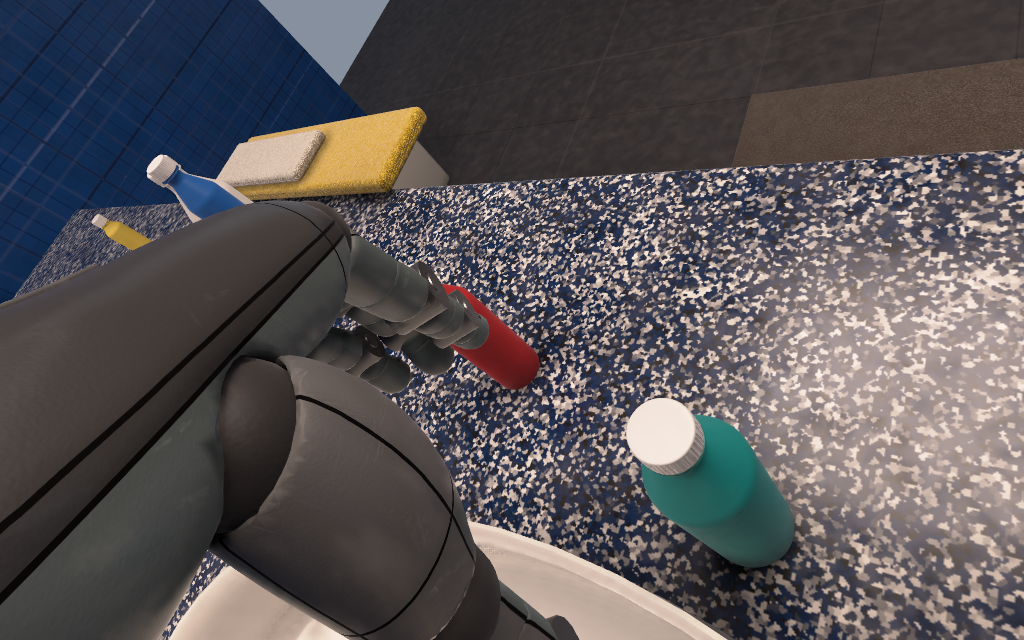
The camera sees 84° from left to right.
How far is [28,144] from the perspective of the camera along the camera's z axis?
1.74 meters

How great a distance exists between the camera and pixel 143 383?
6.8 centimetres

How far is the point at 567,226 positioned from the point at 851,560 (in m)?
0.41

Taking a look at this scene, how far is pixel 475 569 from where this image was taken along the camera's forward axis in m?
0.11

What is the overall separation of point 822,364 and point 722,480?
21.5 cm

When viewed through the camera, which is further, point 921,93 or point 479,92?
point 479,92

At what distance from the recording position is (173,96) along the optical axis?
2049 mm

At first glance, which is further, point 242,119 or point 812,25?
point 242,119

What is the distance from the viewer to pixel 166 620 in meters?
0.07

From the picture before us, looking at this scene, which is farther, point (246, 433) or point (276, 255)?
point (276, 255)

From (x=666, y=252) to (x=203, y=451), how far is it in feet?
1.73

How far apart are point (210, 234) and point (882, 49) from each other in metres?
1.95

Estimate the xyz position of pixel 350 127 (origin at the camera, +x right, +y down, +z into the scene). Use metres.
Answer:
(-0.270, -0.322, 0.956)

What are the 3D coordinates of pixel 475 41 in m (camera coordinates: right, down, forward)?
(-0.176, -1.340, 2.748)

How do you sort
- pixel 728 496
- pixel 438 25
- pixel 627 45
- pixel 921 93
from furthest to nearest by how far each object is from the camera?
pixel 438 25
pixel 627 45
pixel 921 93
pixel 728 496

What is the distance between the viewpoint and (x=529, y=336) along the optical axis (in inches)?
23.44

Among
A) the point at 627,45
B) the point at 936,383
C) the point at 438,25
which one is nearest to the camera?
the point at 936,383

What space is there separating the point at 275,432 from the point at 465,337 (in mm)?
145

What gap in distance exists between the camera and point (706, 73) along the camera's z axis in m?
1.86

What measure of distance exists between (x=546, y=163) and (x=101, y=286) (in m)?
2.06

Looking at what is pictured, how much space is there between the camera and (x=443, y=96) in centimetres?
265.7

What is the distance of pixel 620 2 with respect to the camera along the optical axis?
7.524 feet

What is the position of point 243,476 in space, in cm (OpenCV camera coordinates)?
(-3.7, 2.2, 7.9)
